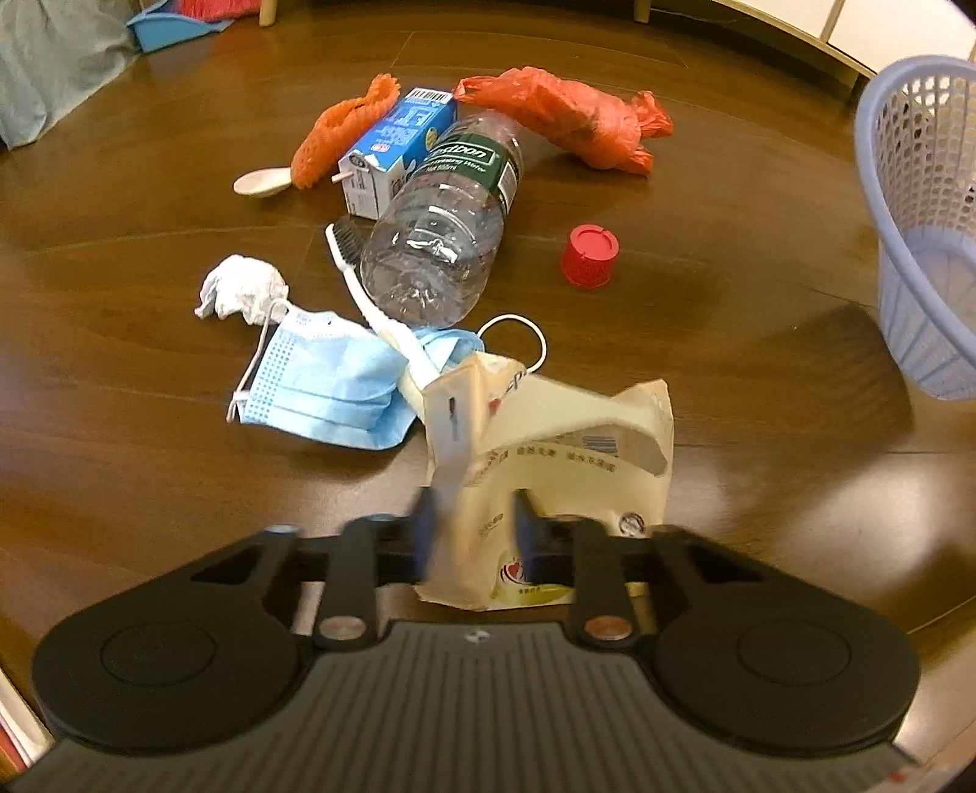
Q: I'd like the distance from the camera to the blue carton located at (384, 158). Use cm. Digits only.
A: 26.8
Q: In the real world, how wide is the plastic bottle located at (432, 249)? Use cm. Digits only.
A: 6.0
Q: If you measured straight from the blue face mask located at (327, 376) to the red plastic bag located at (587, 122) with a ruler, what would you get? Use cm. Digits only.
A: 26.0
